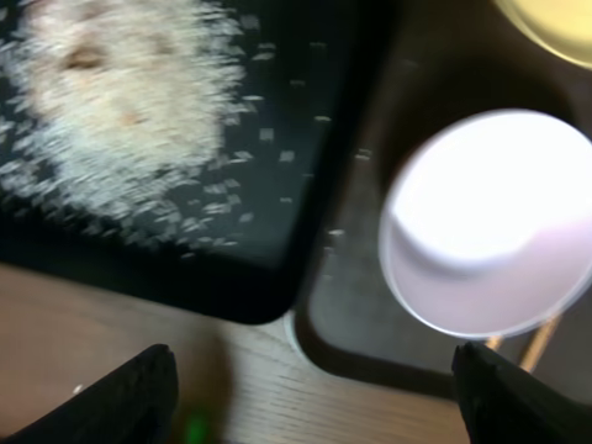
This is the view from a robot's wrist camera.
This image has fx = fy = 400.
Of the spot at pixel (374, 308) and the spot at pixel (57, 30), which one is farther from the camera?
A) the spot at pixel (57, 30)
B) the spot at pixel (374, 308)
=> B
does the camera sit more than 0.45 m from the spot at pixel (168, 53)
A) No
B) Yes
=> A
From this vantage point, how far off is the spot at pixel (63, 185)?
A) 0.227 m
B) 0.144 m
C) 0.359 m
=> A
